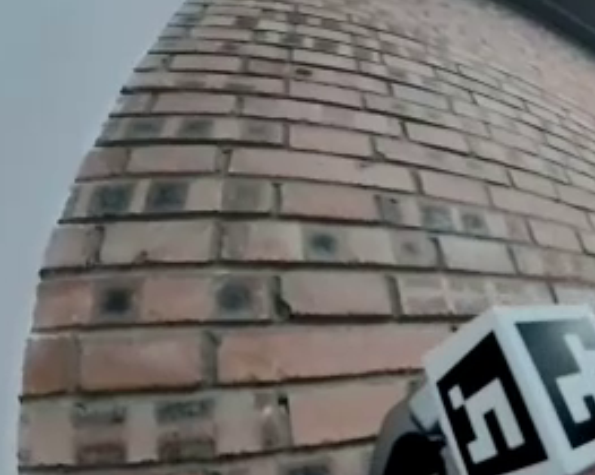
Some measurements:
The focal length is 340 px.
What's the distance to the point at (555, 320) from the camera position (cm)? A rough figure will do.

10 cm.

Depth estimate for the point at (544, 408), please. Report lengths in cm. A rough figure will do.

8 cm.

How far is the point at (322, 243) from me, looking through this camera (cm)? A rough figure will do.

38 cm.

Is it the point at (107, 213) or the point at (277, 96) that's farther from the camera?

The point at (277, 96).

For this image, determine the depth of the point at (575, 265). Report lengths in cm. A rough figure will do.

42 cm.

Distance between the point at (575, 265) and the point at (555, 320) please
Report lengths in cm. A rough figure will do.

45 cm.

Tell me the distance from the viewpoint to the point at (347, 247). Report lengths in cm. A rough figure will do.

38 cm.

